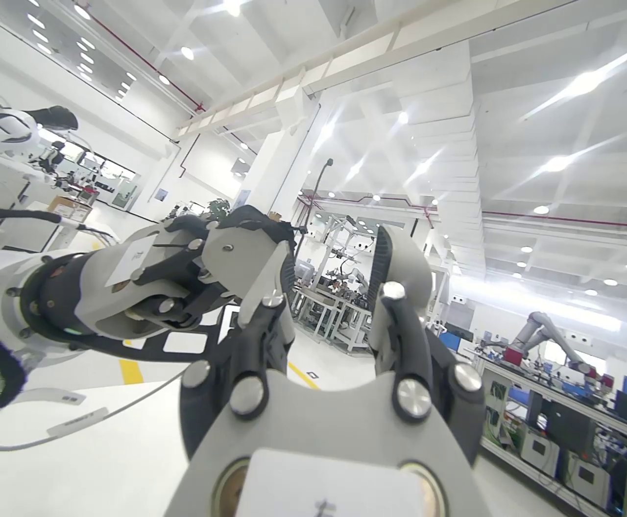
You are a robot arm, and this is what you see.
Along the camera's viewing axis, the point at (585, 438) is 200.6cm out.
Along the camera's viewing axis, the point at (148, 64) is 527.7cm out.
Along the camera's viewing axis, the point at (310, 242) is 548.7cm out.
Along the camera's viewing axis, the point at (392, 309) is 8.2cm out.
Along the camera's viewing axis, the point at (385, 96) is 377.0cm out.
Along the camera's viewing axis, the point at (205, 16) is 400.0cm out.
